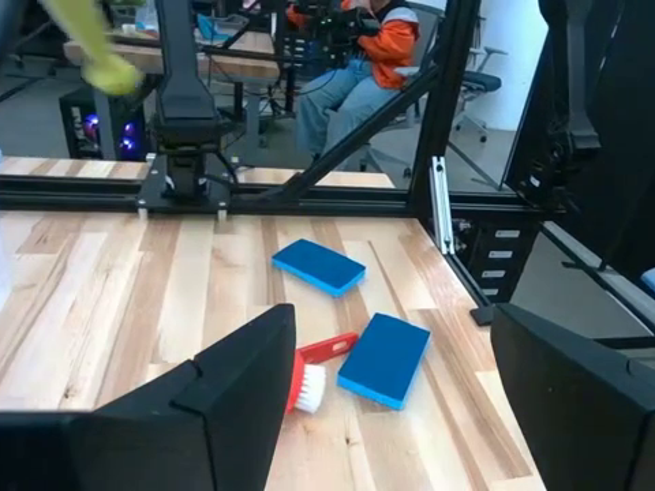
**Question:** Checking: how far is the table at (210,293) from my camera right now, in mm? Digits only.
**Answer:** 503

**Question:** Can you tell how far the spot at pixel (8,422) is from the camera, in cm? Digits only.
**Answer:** 3.7

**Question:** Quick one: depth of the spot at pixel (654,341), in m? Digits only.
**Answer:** 1.809

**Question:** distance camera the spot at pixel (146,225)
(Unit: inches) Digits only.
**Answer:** 24.3

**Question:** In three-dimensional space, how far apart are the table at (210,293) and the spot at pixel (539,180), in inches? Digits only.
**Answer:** 22.7

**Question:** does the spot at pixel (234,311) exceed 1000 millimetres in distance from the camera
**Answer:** Nope.

